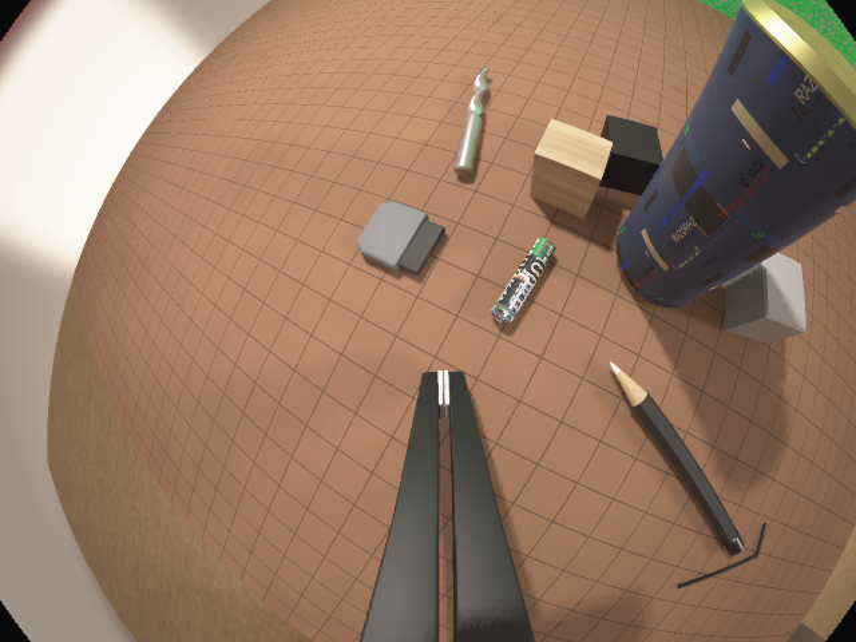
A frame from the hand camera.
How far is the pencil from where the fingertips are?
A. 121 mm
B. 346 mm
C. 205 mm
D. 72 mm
A
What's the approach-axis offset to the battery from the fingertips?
27 mm
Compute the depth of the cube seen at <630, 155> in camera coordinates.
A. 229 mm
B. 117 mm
B
